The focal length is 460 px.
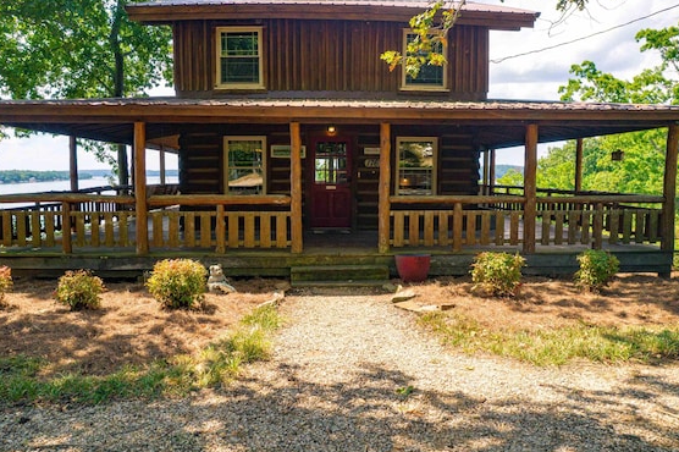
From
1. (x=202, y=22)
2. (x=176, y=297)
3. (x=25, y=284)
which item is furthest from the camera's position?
(x=202, y=22)

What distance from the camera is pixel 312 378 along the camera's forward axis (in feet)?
16.6

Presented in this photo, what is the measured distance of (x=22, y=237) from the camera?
9096 millimetres

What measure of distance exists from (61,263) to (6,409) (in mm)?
5515

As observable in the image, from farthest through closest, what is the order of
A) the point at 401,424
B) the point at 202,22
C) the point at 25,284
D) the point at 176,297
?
1. the point at 202,22
2. the point at 25,284
3. the point at 176,297
4. the point at 401,424

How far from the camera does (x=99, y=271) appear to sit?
9.18 metres

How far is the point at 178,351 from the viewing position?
564 cm

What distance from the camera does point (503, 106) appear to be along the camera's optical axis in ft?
29.8

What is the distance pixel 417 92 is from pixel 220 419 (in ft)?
33.5

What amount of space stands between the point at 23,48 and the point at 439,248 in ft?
64.6

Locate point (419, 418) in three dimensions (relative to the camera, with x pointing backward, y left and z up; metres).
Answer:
(-4.18, -0.71, -1.72)

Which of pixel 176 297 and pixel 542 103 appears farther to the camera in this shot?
pixel 542 103

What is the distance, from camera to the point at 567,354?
223 inches

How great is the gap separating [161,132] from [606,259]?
10.2m

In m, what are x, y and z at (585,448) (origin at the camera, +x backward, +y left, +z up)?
(-3.75, -1.95, -1.76)

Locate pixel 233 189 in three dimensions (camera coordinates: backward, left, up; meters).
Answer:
(-11.94, 2.78, 0.95)

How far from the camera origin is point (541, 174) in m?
36.1

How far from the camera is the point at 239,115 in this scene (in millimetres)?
8612

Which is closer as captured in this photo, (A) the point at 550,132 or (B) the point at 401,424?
(B) the point at 401,424

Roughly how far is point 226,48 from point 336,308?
7.98 metres

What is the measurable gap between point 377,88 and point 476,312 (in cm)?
715

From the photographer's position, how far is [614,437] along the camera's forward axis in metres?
3.90
